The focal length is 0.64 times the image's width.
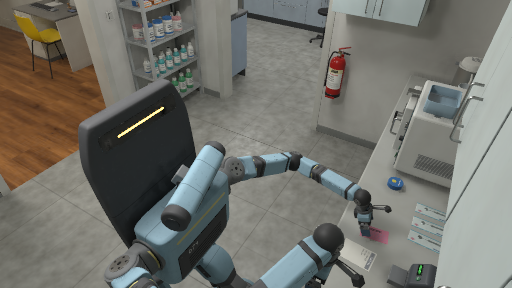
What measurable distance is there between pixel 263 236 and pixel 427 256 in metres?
1.36

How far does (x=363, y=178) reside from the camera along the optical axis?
73.31 inches

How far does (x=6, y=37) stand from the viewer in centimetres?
572.6

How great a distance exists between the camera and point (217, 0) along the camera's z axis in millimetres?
3507

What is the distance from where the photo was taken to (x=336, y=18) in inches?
117.55

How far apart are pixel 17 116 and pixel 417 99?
13.697ft

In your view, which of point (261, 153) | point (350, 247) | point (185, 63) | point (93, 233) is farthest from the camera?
point (185, 63)

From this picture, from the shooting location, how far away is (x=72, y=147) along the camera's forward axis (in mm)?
3429

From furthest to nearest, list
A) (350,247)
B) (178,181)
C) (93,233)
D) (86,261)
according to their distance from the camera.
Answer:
(93,233)
(86,261)
(350,247)
(178,181)

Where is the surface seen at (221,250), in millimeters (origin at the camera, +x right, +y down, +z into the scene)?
(-175, 542, 1688)

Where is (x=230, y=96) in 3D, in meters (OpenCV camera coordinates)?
(-0.332, -0.618, 4.318)

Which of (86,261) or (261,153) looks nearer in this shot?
(86,261)

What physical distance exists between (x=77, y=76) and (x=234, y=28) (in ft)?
7.70

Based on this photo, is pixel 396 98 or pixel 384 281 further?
pixel 396 98

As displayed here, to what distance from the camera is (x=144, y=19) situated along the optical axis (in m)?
3.13

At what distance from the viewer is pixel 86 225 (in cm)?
266.3

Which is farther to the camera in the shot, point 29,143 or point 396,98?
point 29,143

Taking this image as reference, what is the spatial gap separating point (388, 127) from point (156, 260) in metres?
1.77

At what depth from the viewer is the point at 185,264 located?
3.920 feet

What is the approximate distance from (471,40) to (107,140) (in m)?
2.74

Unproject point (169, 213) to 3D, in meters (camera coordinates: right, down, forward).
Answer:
(-0.249, 0.200, 0.954)

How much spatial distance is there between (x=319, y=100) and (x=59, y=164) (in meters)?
2.68

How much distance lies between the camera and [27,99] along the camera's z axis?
13.609 ft
